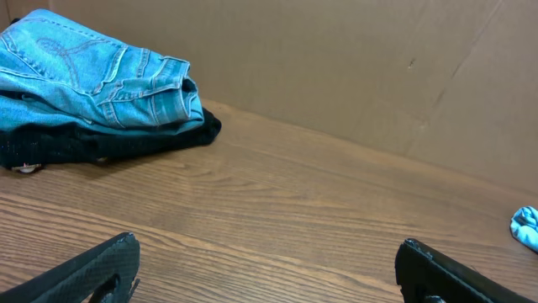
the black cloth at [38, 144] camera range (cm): 30.0
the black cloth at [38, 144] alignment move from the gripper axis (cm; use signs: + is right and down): [-25.7, 5.2]
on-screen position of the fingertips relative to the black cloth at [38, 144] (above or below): below
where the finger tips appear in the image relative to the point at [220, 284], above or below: above
